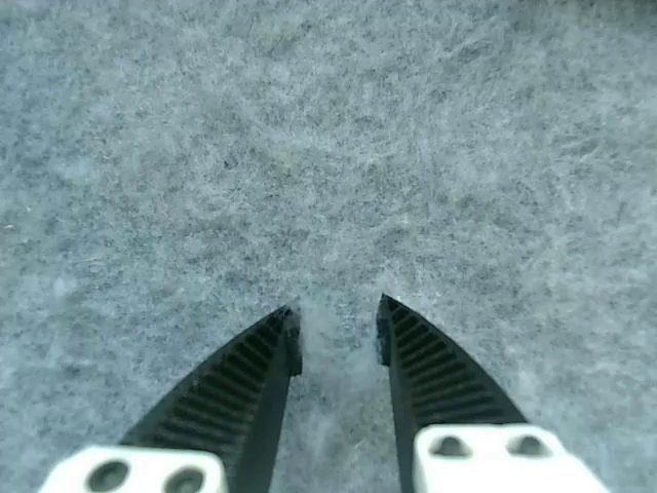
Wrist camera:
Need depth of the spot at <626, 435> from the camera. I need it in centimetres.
roughly 12.1 cm

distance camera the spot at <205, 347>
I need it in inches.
roughly 5.1 in

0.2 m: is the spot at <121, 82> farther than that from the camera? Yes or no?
no

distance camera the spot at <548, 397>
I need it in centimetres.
roughly 12.3 cm

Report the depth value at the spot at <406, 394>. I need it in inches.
roughly 3.8 in

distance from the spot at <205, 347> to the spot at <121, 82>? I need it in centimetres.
roughly 8.2 cm

